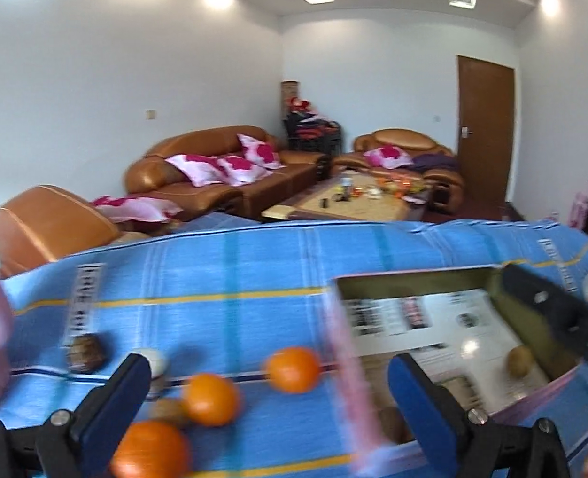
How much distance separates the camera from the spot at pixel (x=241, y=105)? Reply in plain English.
The spot at pixel (x=241, y=105) is at a depth of 328.2 centimeters.
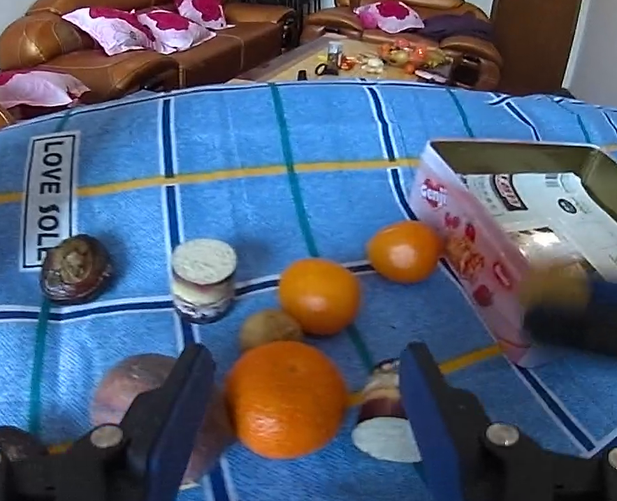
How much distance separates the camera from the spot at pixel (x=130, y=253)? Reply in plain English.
The spot at pixel (x=130, y=253) is at a depth of 22.8 centimeters.
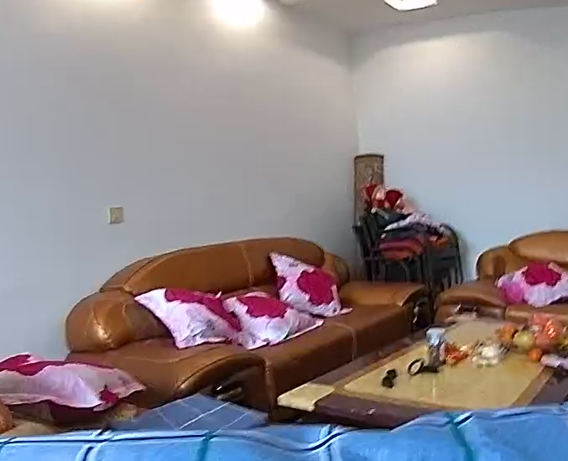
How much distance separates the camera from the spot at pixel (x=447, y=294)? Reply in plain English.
The spot at pixel (x=447, y=294) is at a depth of 325.9 centimeters.
